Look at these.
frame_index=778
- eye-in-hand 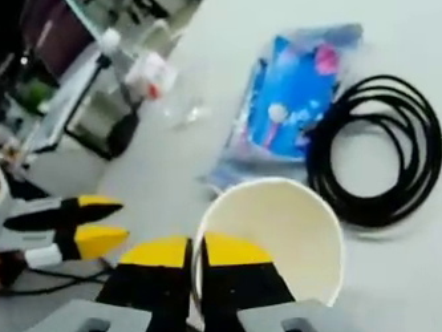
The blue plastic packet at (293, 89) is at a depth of 27 cm.
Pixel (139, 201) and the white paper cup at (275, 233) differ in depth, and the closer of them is the white paper cup at (275, 233).
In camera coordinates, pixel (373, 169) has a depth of 19 cm.
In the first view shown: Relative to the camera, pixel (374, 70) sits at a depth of 23 cm.
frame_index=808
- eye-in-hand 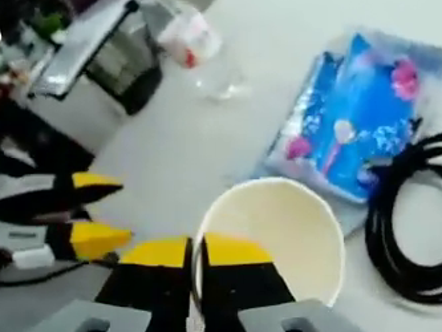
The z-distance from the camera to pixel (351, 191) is 19 cm.
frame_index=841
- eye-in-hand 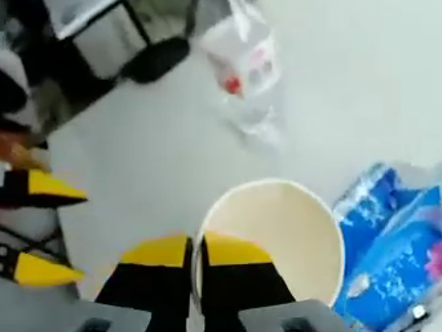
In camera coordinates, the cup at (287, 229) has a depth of 12 cm.
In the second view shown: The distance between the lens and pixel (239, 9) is 47 cm.
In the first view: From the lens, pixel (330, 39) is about 25 cm away.
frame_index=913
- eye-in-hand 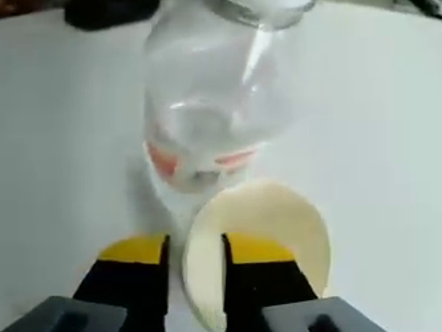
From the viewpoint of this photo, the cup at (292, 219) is 12 cm away.
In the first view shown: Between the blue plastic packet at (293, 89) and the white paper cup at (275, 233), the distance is 18 cm.
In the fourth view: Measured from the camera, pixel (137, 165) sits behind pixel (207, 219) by 8 cm.
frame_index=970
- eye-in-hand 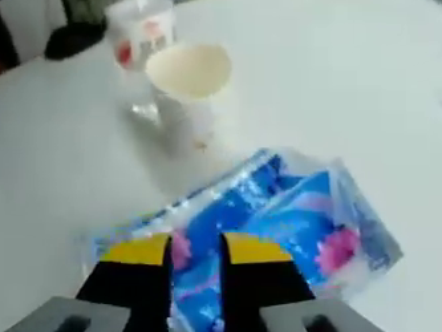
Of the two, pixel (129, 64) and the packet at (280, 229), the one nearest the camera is the packet at (280, 229).
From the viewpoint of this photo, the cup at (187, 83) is 19 cm away.
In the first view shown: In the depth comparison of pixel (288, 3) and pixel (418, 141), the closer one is pixel (418, 141).
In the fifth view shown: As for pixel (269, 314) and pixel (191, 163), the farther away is pixel (191, 163).
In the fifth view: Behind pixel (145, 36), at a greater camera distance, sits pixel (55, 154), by 4 cm.
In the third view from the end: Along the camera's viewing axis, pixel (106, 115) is 38 cm out.
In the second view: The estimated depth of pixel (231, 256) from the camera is 10 cm.
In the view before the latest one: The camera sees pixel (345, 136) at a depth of 25 cm.
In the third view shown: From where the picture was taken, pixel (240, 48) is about 19 cm away.
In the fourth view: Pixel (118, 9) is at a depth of 23 cm.
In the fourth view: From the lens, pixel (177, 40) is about 8 cm away.
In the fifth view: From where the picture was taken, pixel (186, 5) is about 44 cm away.
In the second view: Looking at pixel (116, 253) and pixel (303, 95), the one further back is pixel (116, 253).
